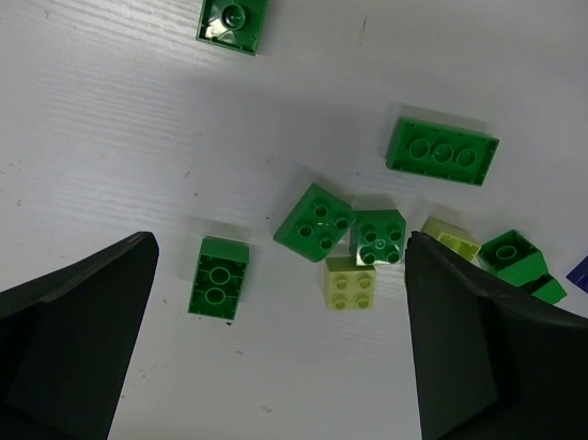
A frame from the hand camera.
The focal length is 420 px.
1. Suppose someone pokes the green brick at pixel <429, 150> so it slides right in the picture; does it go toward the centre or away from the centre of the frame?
away from the centre
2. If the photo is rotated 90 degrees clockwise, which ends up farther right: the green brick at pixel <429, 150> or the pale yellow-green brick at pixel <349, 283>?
the green brick
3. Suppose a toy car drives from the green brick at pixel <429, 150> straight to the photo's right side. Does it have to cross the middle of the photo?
no
